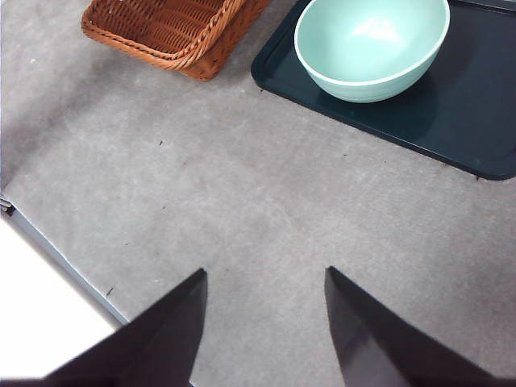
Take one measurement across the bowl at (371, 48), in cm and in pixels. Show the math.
Actual size ~ 10.7 cm
Opposite edges: (296, 51), (438, 51)
Size in pixels = 438 - 296 = 142 px
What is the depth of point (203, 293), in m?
0.115
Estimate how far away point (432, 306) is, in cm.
25.5
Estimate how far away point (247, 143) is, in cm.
35.8
